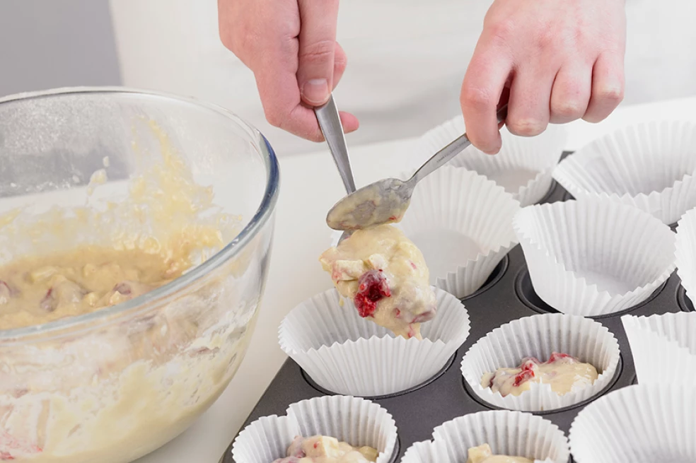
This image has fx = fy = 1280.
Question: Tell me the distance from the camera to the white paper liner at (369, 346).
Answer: 52.3cm

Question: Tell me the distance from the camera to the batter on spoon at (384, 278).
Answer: 52.4cm

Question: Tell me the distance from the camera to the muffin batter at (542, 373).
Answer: 53.4cm

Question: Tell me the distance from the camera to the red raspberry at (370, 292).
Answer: 52.3cm

